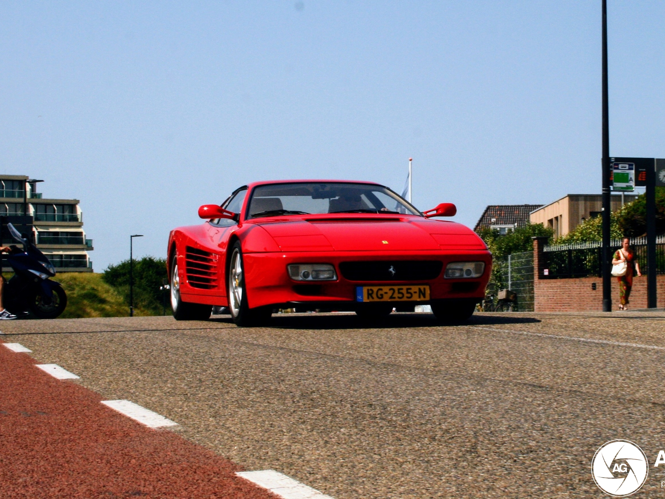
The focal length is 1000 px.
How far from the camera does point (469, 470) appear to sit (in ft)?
11.5

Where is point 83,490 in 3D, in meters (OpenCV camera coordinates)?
(-0.81, 0.79, 3.28)

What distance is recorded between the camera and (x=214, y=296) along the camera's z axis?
10.3 metres

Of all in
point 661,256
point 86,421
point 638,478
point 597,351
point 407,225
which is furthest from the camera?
point 661,256

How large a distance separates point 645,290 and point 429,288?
20.9 metres

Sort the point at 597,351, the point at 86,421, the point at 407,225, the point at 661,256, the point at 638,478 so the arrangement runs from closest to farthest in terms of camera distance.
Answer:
the point at 638,478, the point at 86,421, the point at 597,351, the point at 407,225, the point at 661,256

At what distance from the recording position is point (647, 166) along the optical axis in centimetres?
2367

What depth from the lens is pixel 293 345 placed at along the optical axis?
7.56 m

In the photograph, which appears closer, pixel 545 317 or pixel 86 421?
pixel 86 421

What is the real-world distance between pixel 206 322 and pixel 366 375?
5579 mm

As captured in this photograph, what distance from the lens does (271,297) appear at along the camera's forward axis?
8.84 m

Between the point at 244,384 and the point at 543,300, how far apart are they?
28593mm

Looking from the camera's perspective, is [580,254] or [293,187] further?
[580,254]

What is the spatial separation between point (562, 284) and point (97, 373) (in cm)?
2742

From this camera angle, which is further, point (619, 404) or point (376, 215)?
point (376, 215)

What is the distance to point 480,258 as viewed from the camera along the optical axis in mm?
9070

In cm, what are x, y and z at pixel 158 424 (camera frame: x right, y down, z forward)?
(-77, 78, 446)

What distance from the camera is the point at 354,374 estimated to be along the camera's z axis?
5.89 meters

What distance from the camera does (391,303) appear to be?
8.76 m

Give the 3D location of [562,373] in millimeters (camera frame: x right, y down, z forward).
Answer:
(1352, 728, 5819)

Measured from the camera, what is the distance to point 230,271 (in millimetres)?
9701

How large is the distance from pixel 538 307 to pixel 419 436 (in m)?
30.2

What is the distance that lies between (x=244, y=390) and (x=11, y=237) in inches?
423
